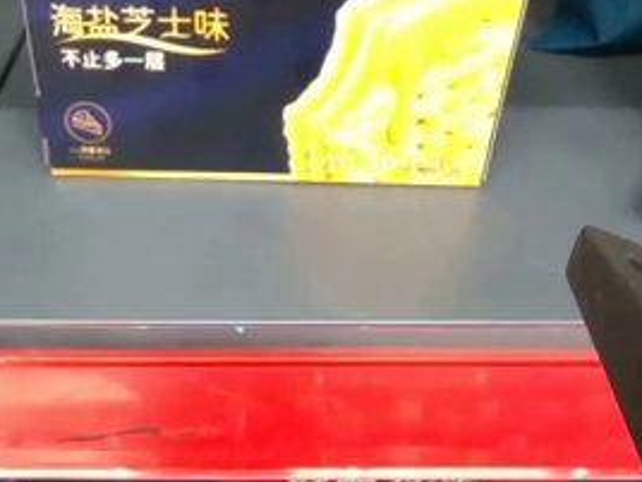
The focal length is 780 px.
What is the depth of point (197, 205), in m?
0.303
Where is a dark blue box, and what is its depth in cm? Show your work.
Position in the image: (281, 8)
Endpoints: (23, 8), (524, 22)
Apparent size = √((524 − 23)² + (22 − 8)²) = 501 px
Actual size ≈ 18.2 cm
Depth = focal length × actual size / apparent size = 780 × 18.2 / 501 = 28.3 cm
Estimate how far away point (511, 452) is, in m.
0.252
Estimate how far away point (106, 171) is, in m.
0.319
